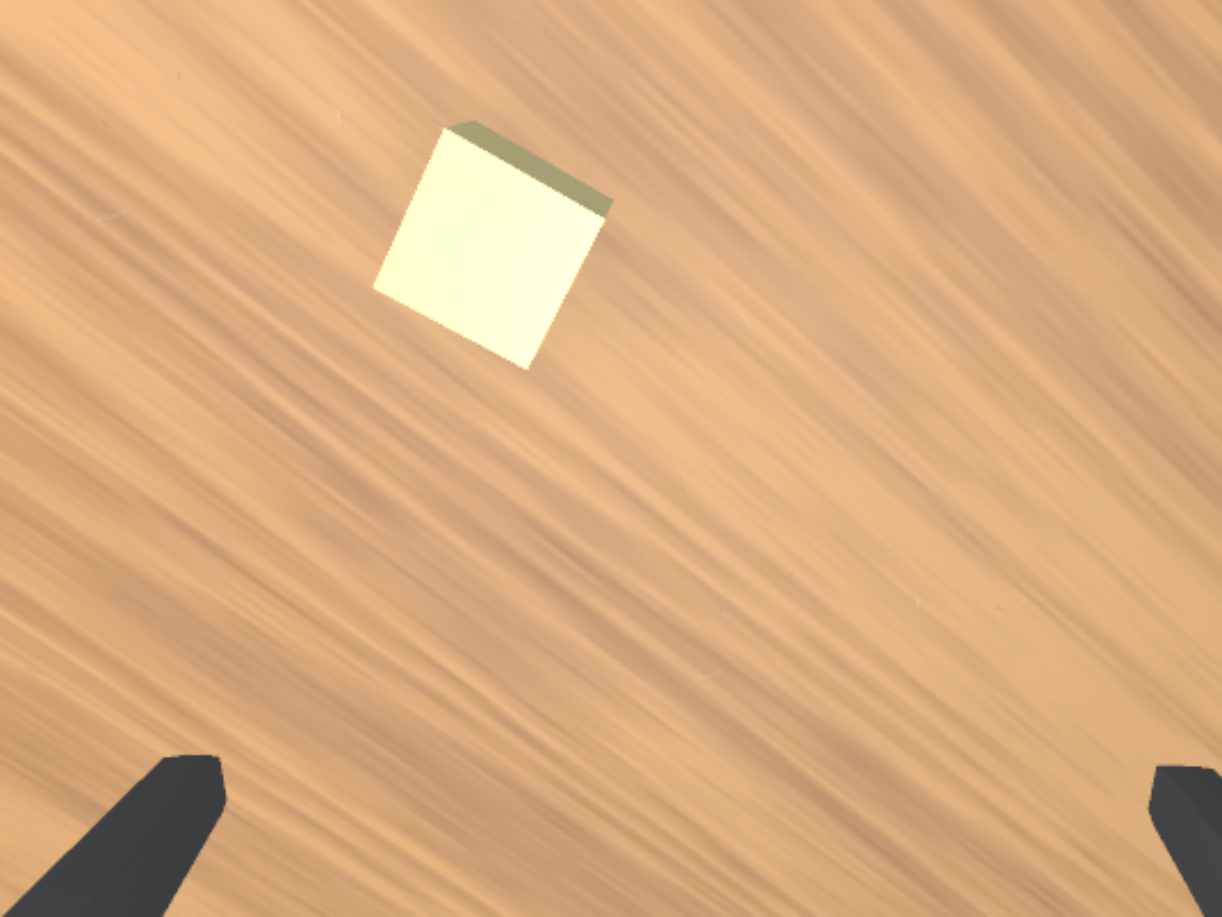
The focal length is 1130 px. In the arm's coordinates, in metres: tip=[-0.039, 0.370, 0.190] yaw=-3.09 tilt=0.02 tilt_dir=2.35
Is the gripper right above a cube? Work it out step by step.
Cube: pixel (491, 240)
Spot straight below the gripper: (679, 327)
Offset right in the image ≈ -0.042 m
Offset up in the image ≈ 0.027 m
Image right, in the arm's axes = (cos(yaw), sin(yaw)) = (cos(-3.09), sin(-3.09)) = (-0.999, -0.052)
Image up, in the arm's axes = (-sin(yaw), cos(yaw)) = (0.052, -0.999)
Move = offset right × image right + offset up × image up = -0.042 × (-0.999, -0.052) + 0.027 × (0.052, -0.999) = (0.043, -0.025) m
Goal = tip + move = (-0.039, 0.370) + (0.043, -0.025) = (0.004, 0.345) m
Distance to move = √(0.043² + (-0.025)²) = 0.050 m
Lined up (within 0.02 m)? 0.050 ≥ 0.02, so no
